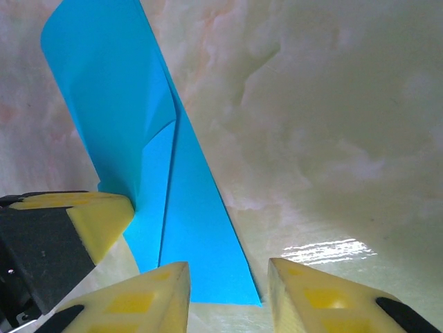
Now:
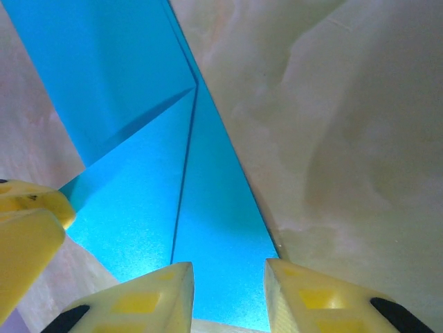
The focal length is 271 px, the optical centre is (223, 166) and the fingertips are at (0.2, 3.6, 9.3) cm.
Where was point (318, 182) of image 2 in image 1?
[267, 171]
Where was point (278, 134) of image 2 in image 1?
[241, 139]
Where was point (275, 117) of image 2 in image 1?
[238, 127]
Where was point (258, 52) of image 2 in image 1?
[226, 84]
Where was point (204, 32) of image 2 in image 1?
[191, 72]
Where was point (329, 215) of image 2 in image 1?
[276, 195]
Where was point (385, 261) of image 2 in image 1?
[314, 225]
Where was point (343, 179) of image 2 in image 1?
[282, 168]
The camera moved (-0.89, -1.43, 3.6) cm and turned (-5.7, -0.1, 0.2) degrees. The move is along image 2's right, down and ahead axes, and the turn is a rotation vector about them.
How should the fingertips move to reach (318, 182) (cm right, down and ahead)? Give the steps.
Same point in image 1: (267, 171)
Lens distortion: small
Without the rotation = (267, 171) rotated by (5.7, 0.1, -0.2) degrees = (268, 144)
Disparity in x = 268 − 318 = -50 px
Pixels from centre = 268 − 223 = 45 px
Depth = (focal length × move right − pixels from centre × move ahead) ÷ disparity = (271 × (-0.89) − 45 × 3.6) ÷ (-50) = (-241.19 − 162) ÷ (-50) = -403.19 ÷ (-50) = 8.1 cm
Right of the camera = (x − centre x) × depth ÷ focal length = (318 − 223) × 8.1 ÷ 271 = 2.8 cm
Down from the camera = (y − centre y) × depth ÷ focal length = (182 − 166) × 8.1 ÷ 271 = 0.5 cm
From the fingertips = (right, down, depth) − fingertips = (2.8, 0.5, 8.1) − (0.2, 3.6, 9.3) = (2.6, -3.1, -1.2) cm
Would the fingertips close on that exact spot? no
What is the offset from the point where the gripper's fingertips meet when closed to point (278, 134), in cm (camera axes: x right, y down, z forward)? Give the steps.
Same point in image 1: (241, 139)
Lens distortion: small
Without the rotation = (241, 139) rotated by (5.7, 0.1, -0.2) degrees = (242, 111)
Disparity in x = 242 − 278 = -36 px
Pixels from centre = 242 − 223 = 19 px
Depth = (focal length × move right − pixels from centre × move ahead) ÷ disparity = (271 × (-0.89) − 19 × 3.6) ÷ (-36) = (-241.19 − 68.4) ÷ (-36) = -309.59 ÷ (-36) = 8.6 cm
Right of the camera = (x − centre x) × depth ÷ focal length = (278 − 223) × 8.6 ÷ 271 = 1.7 cm
Down from the camera = (y − centre y) × depth ÷ focal length = (134 − 166) × 8.6 ÷ 271 = -1.0 cm
From the fingertips = (right, down, depth) − fingertips = (1.7, -1.0, 8.6) − (0.2, 3.6, 9.3) = (1.5, -4.6, -0.7) cm
Would the fingertips close on that exact spot? no
